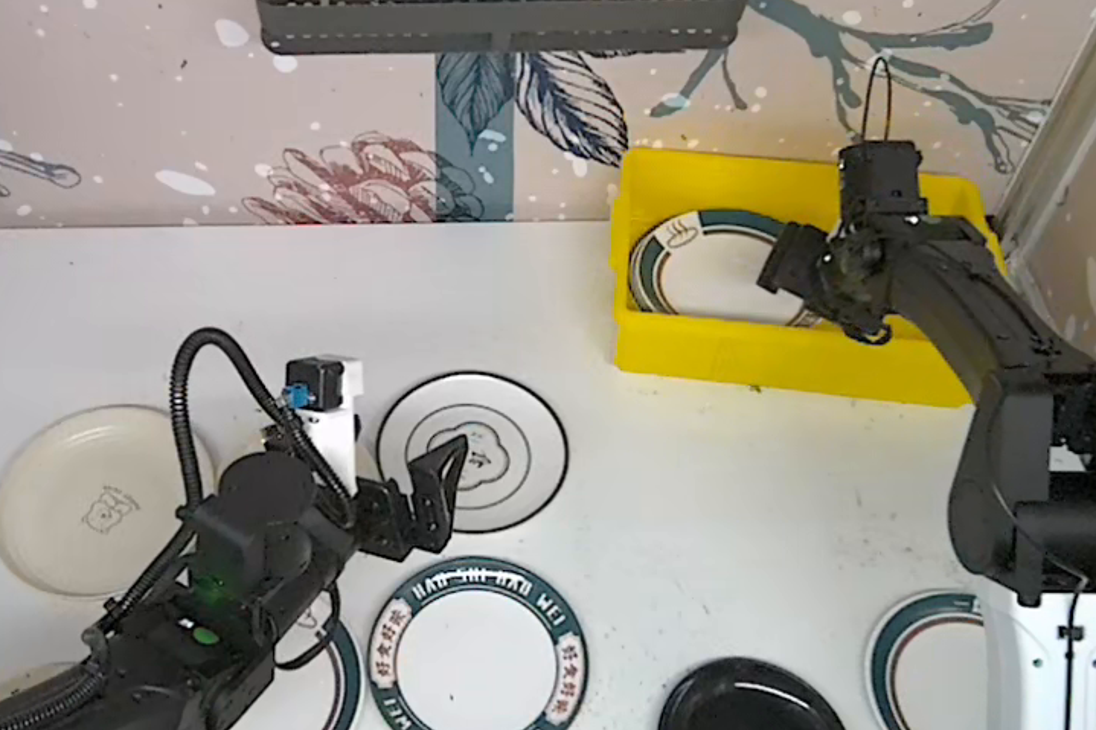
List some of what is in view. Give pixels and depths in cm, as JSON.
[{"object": "plate green rim red text", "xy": [477, 660], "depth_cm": 91.4}]
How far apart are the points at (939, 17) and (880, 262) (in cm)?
39.8
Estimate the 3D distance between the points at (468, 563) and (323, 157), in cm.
49.7
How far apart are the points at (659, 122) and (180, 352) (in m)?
0.735
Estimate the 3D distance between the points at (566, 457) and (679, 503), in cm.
11.2
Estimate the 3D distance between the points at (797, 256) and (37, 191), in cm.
82.0
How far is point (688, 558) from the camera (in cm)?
98.4
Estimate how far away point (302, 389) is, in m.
0.720
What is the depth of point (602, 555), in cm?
98.7
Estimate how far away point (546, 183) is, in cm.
125.4
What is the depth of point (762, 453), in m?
1.077
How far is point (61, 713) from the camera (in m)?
0.538
